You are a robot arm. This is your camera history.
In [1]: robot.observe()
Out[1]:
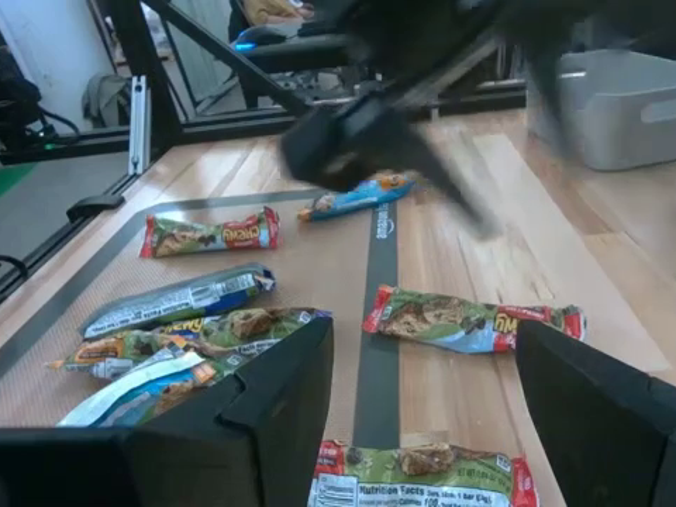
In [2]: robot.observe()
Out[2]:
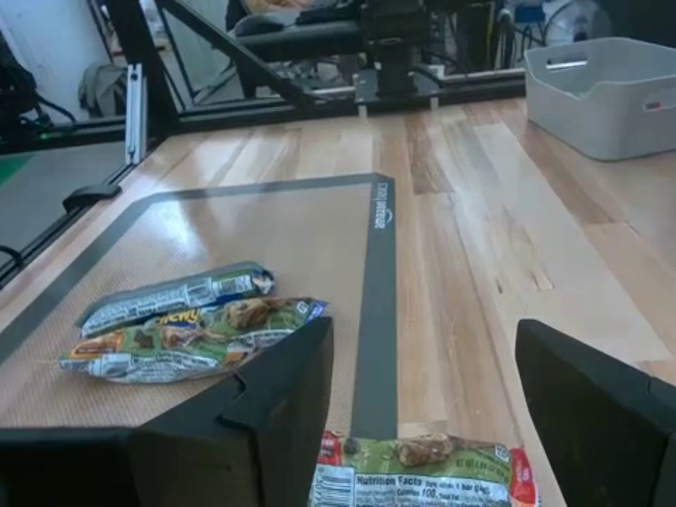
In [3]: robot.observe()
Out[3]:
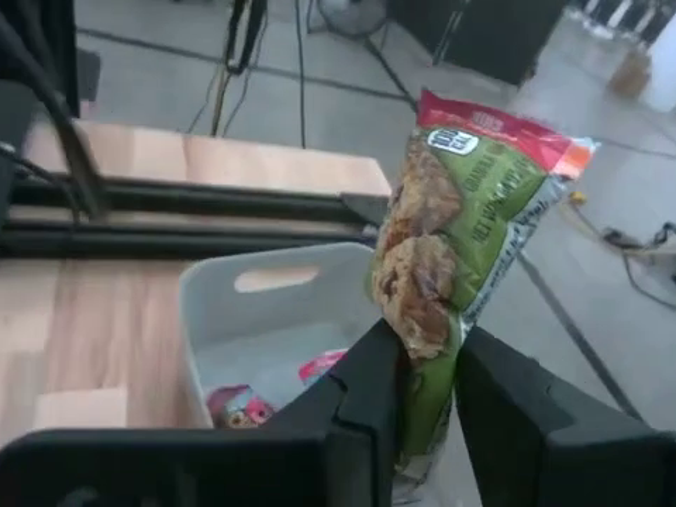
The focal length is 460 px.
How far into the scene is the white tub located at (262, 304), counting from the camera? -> about 12.7 inches
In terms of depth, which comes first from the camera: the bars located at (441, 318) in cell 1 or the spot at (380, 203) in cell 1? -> the bars located at (441, 318) in cell 1
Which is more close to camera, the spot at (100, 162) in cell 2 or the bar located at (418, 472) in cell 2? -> the bar located at (418, 472) in cell 2
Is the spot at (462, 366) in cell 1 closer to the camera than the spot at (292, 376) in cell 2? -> no
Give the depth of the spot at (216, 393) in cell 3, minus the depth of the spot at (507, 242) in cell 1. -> -4.3 inches
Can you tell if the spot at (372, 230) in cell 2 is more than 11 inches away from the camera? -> yes
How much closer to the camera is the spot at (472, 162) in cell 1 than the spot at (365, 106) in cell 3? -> 81.6 inches
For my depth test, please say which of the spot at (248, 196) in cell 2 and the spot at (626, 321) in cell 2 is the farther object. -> the spot at (248, 196) in cell 2
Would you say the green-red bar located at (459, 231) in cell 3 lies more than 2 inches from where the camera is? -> yes
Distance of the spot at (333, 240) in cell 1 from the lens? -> about 16.7 inches
